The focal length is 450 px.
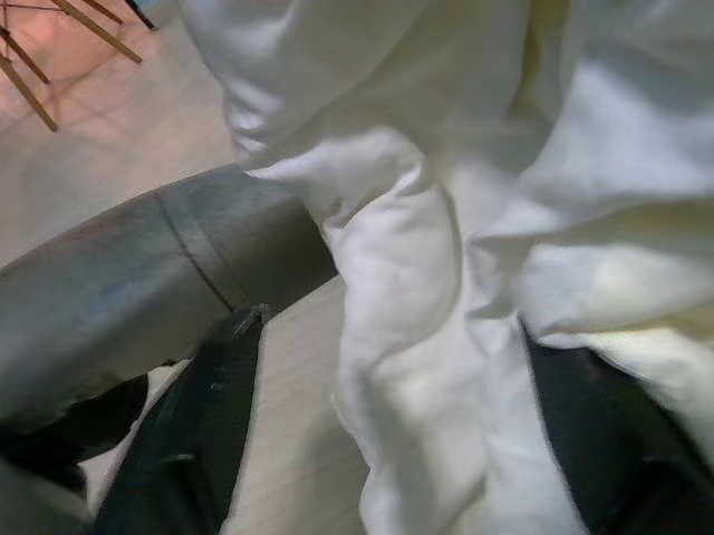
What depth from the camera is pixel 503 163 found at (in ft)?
0.371

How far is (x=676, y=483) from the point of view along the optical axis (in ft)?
0.207

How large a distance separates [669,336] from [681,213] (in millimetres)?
21

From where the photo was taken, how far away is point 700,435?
6.7 cm

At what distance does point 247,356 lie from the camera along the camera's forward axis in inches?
3.71

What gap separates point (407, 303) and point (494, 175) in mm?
41

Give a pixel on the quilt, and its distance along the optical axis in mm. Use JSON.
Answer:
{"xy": [446, 279], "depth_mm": 123}

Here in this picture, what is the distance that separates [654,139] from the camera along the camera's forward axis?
0.193ft

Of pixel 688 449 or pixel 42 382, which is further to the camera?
pixel 42 382

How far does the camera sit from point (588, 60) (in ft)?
0.203

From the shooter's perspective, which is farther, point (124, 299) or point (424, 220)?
point (124, 299)

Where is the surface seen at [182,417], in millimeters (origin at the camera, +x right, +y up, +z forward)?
(-28, -25, 72)

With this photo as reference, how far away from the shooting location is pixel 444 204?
125 millimetres

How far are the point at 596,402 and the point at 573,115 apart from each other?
0.046 meters

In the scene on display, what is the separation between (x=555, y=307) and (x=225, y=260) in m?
0.155

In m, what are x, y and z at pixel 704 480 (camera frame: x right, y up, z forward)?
(0.047, -0.030, 0.061)

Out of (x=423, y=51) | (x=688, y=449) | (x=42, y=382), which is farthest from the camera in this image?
(x=42, y=382)

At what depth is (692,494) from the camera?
2.44 inches
